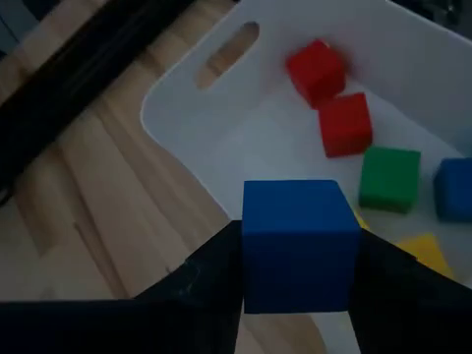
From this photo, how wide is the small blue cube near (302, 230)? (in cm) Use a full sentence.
The span of the small blue cube near (302, 230) from edge to edge is 3.0 centimeters.
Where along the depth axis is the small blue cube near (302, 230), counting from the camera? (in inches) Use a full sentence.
Seen from the camera, the small blue cube near (302, 230) lies at a depth of 3.1 inches.
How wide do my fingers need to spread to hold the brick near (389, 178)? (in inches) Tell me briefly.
Width-wise, the brick near (389, 178) comes in at 1.2 inches.
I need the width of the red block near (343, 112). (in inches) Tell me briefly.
In reality, the red block near (343, 112) is 1.2 inches wide.
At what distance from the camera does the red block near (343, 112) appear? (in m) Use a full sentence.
From the viewpoint of this photo, the red block near (343, 112) is 0.195 meters away.
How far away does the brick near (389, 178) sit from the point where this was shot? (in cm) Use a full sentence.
The camera is separated from the brick near (389, 178) by 17.4 centimeters.
